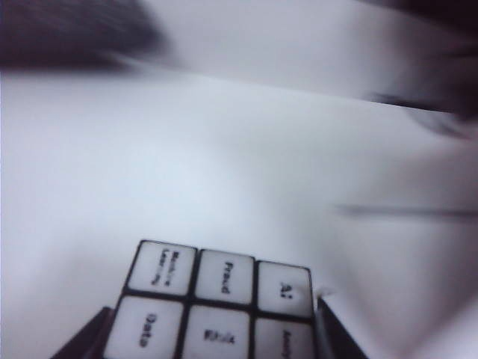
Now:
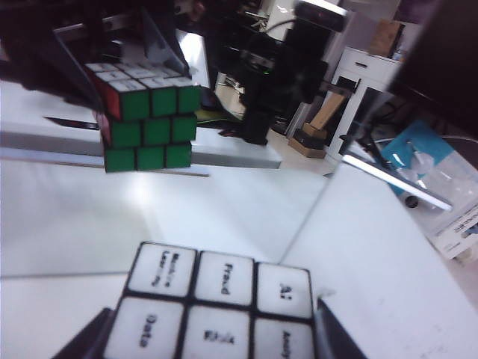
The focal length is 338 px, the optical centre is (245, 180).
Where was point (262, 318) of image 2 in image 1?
moved
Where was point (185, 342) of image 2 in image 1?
moved
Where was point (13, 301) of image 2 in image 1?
out of view
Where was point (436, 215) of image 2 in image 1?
out of view
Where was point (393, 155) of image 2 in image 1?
out of view
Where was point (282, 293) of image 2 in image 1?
moved
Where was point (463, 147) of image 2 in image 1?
out of view
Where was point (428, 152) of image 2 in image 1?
out of view
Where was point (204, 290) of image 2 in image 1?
moved
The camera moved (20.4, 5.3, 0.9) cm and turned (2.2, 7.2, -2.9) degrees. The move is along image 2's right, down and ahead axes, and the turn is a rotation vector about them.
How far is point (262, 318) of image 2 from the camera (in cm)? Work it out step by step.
Match in image 1: it moved, so can't triangulate
Estimated depth: about 9.2 cm
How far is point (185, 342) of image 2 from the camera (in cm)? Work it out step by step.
Match in image 1: it moved, so can't triangulate
Estimated depth: about 8.8 cm
